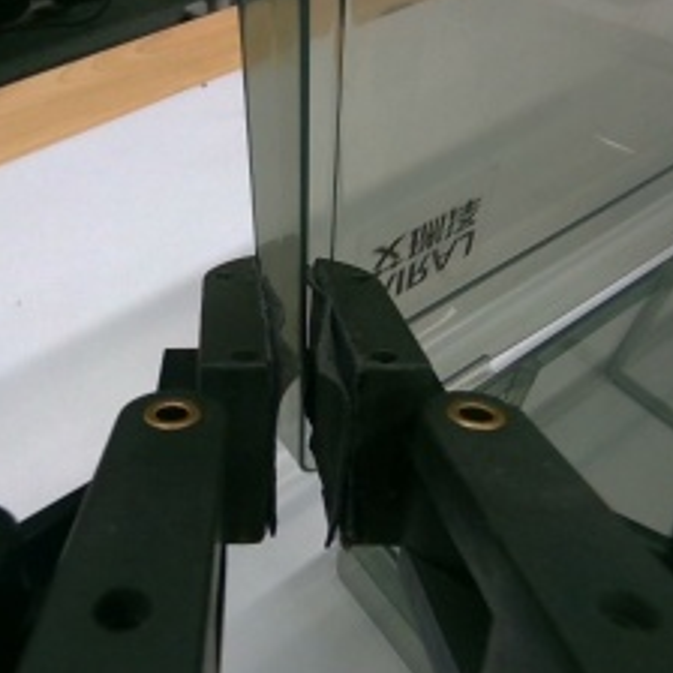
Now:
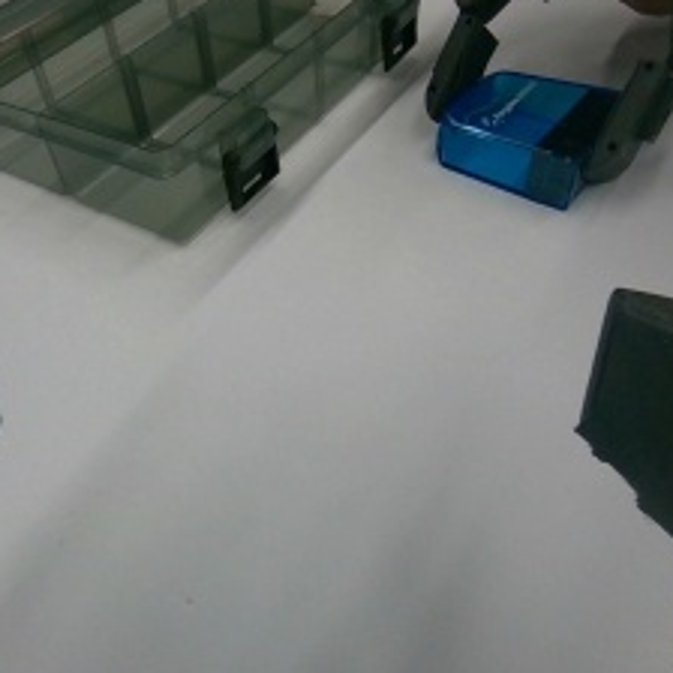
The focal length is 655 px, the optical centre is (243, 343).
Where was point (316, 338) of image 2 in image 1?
out of view
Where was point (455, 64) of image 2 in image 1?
out of view
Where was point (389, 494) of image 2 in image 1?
out of view
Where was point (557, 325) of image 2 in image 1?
out of view
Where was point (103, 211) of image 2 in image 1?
out of view
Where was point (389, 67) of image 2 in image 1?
out of view
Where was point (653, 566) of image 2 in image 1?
out of view
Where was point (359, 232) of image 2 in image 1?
out of view
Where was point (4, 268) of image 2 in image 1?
out of view
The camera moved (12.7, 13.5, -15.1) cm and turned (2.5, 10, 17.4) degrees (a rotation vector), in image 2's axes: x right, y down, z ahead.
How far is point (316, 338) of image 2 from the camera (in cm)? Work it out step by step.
In image 1: out of view, so can't triangulate
Depth ≈ 21.0 cm
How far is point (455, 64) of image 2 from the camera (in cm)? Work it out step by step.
In image 1: out of view, so can't triangulate
Depth ≈ 25.6 cm
